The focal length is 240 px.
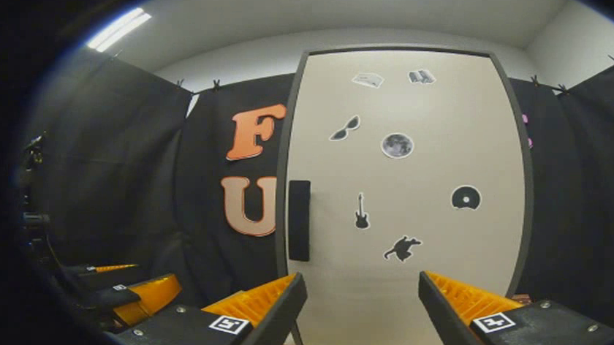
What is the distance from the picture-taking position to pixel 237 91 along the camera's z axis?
1.116 meters

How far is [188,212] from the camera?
102.0 centimetres

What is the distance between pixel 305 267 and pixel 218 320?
0.262 m

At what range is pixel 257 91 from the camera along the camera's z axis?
1.069 metres

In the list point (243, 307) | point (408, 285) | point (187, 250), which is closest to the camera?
point (243, 307)

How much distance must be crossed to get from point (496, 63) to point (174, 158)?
50.87 inches

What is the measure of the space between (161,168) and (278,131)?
0.633 metres

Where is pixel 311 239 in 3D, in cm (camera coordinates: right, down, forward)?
(0.4, 10.8, 32.1)

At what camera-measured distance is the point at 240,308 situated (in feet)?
0.321

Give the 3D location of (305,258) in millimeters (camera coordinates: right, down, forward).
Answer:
(-7, 138, 313)

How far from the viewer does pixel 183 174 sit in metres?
1.054

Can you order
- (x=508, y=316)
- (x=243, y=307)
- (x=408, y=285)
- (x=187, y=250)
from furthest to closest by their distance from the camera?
1. (x=187, y=250)
2. (x=408, y=285)
3. (x=243, y=307)
4. (x=508, y=316)

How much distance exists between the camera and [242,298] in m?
0.107

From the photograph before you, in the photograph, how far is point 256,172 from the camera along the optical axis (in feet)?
3.195

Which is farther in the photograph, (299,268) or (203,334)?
(299,268)

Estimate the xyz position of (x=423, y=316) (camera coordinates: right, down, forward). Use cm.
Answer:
(16.1, 24.5, 25.3)

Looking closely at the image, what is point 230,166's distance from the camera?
1.027 m

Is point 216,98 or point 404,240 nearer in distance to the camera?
point 404,240

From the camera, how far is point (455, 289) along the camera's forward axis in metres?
0.096

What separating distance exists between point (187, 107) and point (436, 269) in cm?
139.2

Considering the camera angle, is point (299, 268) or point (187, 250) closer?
point (299, 268)

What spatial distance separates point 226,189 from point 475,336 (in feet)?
3.466

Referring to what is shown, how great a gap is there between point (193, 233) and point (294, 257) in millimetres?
897
